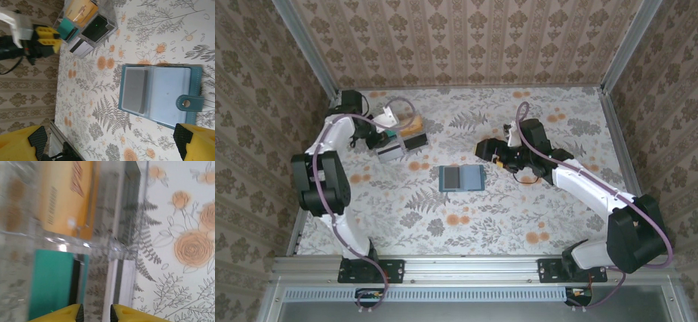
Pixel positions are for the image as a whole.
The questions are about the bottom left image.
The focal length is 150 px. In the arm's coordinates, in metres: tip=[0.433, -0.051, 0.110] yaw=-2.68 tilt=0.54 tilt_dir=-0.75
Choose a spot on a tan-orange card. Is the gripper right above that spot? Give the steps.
Tan-orange card: pixel (67, 196)
Going straight down, the gripper lands at: (106, 296)
Gap right in the image ≈ -0.023 m
Gap up in the image ≈ 0.079 m
Image right, in the arm's axes = (cos(yaw), sin(yaw)) = (cos(-2.68), sin(-2.68)) = (-0.895, -0.445)
Image up, in the arm's axes = (-sin(yaw), cos(yaw)) = (0.445, -0.895)
Move = gap right · image right + gap up · image up = -0.023 · (-0.895, -0.445) + 0.079 · (0.445, -0.895) = (0.056, -0.060) m
Goal = tip + move = (0.433, -0.051) + (0.056, -0.060) = (0.489, -0.111) m
Distance to move = √(0.056² + (-0.060)²) = 0.082 m
Lined up (within 0.02 m)? 0.082 ≥ 0.02, so no
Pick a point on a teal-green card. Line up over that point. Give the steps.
Teal-green card: pixel (51, 283)
Going straight down, the gripper lands at: (106, 296)
Gap right in the image ≈ -0.036 m
Gap up in the image ≈ 0.015 m
Image right, in the arm's axes = (cos(yaw), sin(yaw)) = (cos(-2.68), sin(-2.68)) = (-0.895, -0.445)
Image up, in the arm's axes = (-sin(yaw), cos(yaw)) = (0.445, -0.895)
Move = gap right · image right + gap up · image up = -0.036 · (-0.895, -0.445) + 0.015 · (0.445, -0.895) = (0.039, 0.003) m
Goal = tip + move = (0.433, -0.051) + (0.039, 0.003) = (0.472, -0.048) m
Distance to move = √(0.039² + 0.003²) = 0.039 m
Lined up before moving (within 0.02 m)? 0.039 ≥ 0.02, so no
